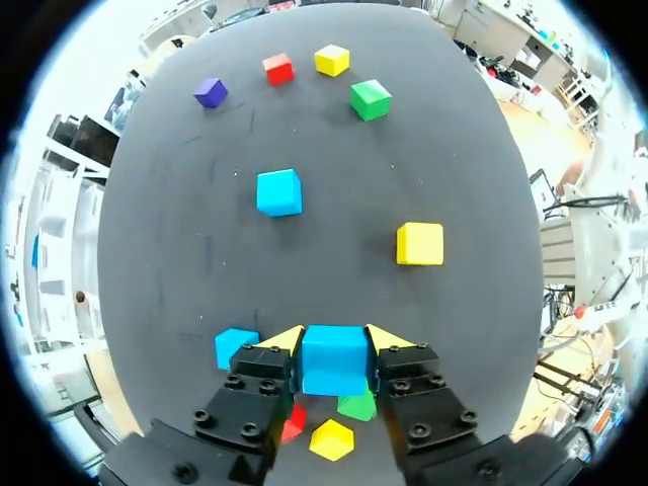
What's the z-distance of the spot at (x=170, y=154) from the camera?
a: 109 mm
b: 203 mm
b
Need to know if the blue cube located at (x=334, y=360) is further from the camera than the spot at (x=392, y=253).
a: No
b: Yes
a
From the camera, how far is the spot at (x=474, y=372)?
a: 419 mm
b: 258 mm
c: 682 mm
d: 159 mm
d
